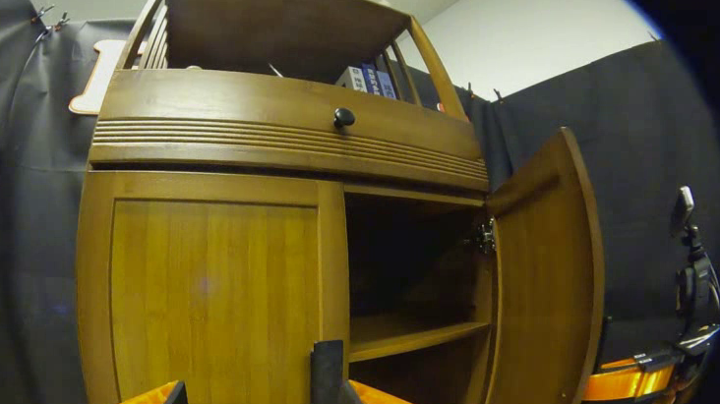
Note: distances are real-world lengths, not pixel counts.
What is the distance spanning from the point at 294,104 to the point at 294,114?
1.1 centimetres

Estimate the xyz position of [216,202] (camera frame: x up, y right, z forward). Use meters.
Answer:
(0.001, -0.077, 0.158)

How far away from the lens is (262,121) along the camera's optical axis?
0.636ft

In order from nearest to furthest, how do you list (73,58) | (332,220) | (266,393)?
(266,393) < (332,220) < (73,58)

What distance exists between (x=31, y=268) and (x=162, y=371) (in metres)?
0.497

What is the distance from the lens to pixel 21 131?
349mm

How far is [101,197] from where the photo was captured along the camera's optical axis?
0.408 ft

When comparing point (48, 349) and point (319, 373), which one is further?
point (48, 349)

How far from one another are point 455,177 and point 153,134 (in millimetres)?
236

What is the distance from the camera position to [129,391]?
0.100 meters

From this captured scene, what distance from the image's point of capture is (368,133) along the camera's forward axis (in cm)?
23.5

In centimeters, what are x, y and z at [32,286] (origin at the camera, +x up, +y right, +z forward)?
(-14.9, -54.8, 29.8)

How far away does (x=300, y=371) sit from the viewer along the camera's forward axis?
15.6 cm

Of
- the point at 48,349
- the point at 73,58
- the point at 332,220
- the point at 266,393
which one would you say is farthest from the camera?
the point at 73,58

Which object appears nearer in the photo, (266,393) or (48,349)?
(266,393)

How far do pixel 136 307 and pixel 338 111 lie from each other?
0.621ft

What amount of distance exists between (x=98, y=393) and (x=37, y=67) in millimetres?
864

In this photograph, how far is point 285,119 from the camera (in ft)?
0.669

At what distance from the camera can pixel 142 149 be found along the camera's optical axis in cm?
14.6

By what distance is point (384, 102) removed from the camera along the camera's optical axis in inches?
10.32

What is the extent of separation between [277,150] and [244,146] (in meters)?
0.021

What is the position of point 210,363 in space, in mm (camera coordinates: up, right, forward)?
(-96, -74, 130)

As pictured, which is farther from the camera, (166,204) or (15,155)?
(15,155)
